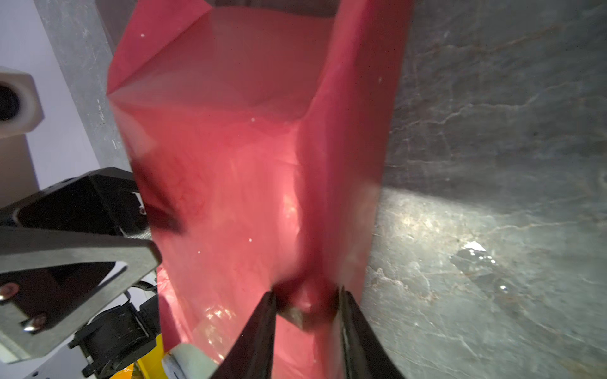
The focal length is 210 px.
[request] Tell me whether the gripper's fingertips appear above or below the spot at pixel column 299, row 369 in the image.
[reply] above
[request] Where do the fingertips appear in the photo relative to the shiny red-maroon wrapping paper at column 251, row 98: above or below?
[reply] below
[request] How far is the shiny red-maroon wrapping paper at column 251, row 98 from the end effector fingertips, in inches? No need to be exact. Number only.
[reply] 3
